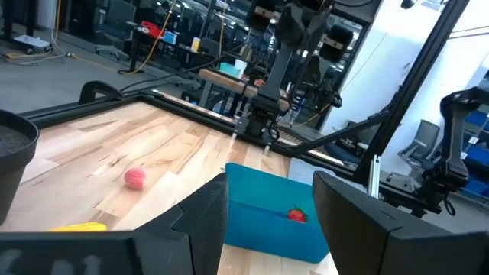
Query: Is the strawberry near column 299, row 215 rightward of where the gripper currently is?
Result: yes
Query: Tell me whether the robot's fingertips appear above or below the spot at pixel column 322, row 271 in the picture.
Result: above
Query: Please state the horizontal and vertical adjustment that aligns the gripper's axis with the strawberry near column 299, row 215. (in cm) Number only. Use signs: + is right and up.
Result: 8, -22
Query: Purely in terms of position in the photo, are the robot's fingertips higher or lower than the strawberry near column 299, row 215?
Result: higher
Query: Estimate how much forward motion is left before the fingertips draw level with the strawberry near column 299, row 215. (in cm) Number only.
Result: 27
